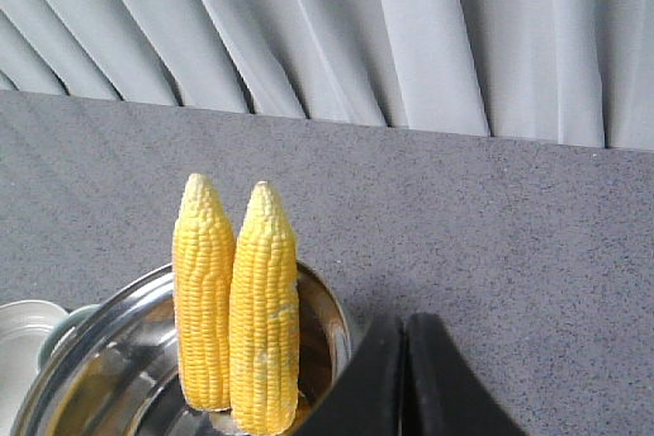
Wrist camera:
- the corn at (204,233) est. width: 1.5in
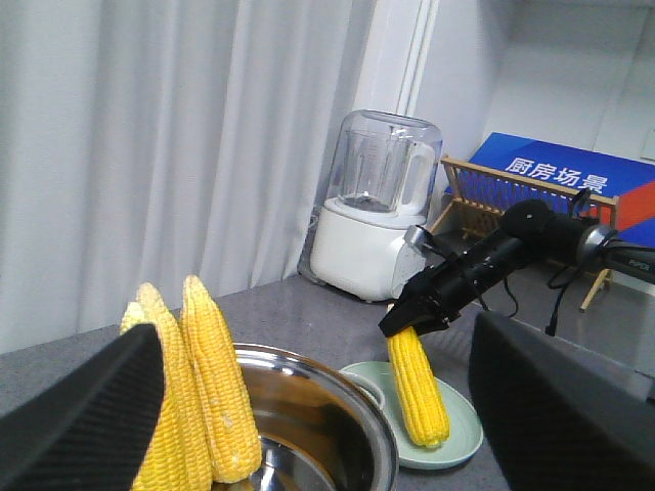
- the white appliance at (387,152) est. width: 8.4in
